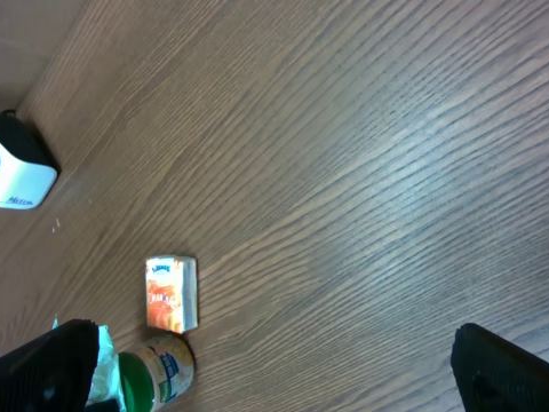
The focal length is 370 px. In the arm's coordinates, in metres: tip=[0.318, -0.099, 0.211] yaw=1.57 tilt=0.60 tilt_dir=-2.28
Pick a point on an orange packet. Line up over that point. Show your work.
Orange packet: at (172, 310)
Going straight down, the gripper lands at: (409, 236)
Gap right in the image ≈ -0.227 m
Gap up in the image ≈ -0.089 m
Image right, in the arm's axes = (cos(yaw), sin(yaw)) = (cos(1.57), sin(1.57)) = (0.001, 1.000)
Image up, in the arm's axes = (-sin(yaw), cos(yaw)) = (-1.000, 0.001)
Move = gap right * image right + gap up * image up = -0.227 * (0.001, 1.000) + (-0.089) * (-1.000, 0.001) = (0.089, -0.227) m
New position = tip + move = (0.318, -0.099) + (0.089, -0.227) = (0.407, -0.326) m
Length of the move = sqrt(0.089^2 + (-0.227)^2) = 0.244 m
Already lined up (within 0.02 m)? 0.244 >= 0.02, so no
